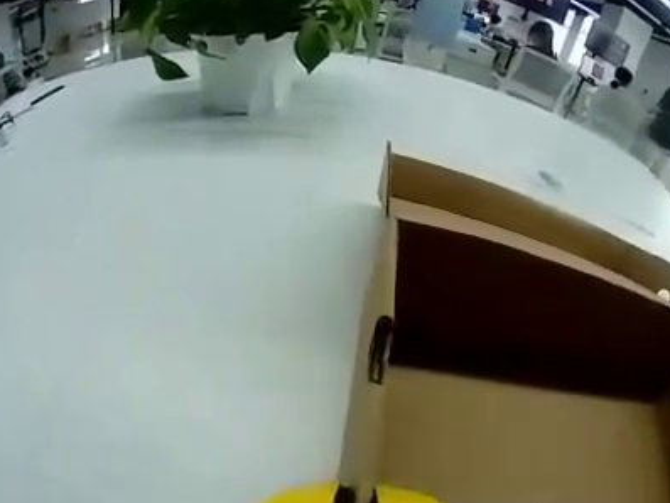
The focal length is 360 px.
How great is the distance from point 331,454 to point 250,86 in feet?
1.527

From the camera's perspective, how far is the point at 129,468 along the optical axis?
147 millimetres

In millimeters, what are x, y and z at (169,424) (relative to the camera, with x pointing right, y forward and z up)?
(-97, 171, -94)

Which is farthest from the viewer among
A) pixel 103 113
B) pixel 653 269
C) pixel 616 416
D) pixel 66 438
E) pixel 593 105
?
pixel 593 105

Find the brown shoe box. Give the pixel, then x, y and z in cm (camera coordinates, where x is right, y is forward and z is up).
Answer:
(544, 439), at (12.9, 16.8, -11.0)

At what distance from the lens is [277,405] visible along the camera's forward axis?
189mm

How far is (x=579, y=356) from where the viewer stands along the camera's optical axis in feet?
0.651

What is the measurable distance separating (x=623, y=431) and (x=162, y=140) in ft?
1.889

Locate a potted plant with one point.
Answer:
(247, 9)

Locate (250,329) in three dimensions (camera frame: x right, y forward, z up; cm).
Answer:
(-5.6, 22.6, -5.0)

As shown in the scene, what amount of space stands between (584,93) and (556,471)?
12.677ft

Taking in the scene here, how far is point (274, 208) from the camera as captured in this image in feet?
1.067

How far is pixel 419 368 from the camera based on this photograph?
0.199 m

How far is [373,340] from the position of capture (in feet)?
0.418

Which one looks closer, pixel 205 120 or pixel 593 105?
pixel 205 120

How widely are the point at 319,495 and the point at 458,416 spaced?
12.0cm

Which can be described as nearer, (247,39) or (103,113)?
(247,39)

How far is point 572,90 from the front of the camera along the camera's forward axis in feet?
8.970

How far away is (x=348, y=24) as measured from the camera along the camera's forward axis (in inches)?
17.41
